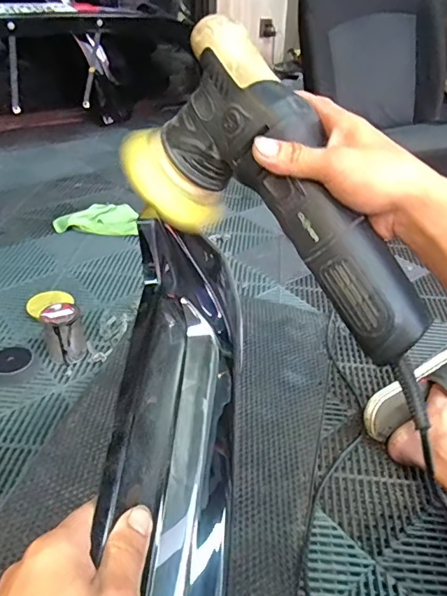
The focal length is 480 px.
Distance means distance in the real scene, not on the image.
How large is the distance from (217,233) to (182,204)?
964mm

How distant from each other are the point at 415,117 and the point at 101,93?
130.0 centimetres

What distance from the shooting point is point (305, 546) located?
26.05 inches

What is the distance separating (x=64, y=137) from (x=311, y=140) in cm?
199.1

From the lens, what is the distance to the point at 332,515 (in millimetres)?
705

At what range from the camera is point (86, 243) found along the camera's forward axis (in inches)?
52.66

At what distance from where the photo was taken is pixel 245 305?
111.9 cm

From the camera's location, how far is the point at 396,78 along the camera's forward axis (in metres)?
1.63

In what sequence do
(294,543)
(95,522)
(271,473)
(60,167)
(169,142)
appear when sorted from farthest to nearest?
(60,167), (271,473), (294,543), (169,142), (95,522)

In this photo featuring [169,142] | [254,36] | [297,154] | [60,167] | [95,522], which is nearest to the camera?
[95,522]

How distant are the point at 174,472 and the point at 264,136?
0.822ft

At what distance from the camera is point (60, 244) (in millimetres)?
1341

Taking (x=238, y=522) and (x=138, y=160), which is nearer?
(x=138, y=160)

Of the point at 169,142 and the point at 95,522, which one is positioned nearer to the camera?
the point at 95,522

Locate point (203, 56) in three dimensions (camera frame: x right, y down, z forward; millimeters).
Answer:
(-15, -188, 386)

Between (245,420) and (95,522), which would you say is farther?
(245,420)

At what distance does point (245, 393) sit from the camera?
89.6 centimetres

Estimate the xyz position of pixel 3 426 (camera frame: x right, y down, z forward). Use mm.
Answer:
(-382, 224, 836)

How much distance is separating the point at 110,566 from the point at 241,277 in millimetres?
1015

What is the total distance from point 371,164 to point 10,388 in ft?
2.65

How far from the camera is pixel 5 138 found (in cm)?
211.8

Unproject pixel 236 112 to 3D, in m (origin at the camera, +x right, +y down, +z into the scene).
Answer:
(0.010, -0.141, 0.374)

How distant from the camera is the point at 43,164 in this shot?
181.5 centimetres
